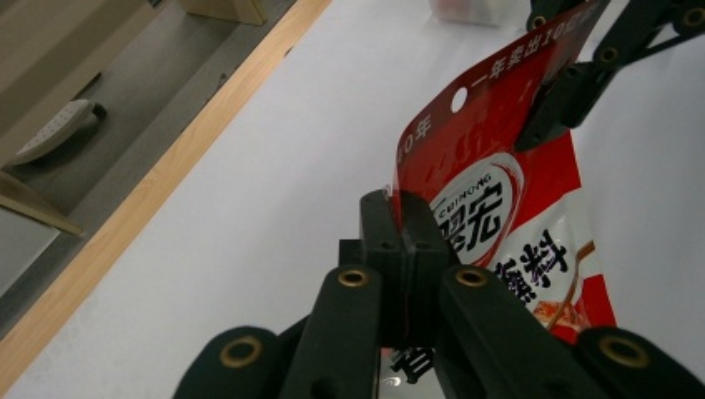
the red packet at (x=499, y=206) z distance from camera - 0.16m.
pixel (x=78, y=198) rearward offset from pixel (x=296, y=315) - 1.12m.
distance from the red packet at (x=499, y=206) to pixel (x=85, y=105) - 1.93m.
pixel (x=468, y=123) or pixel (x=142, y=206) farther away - Pixel (x=142, y=206).
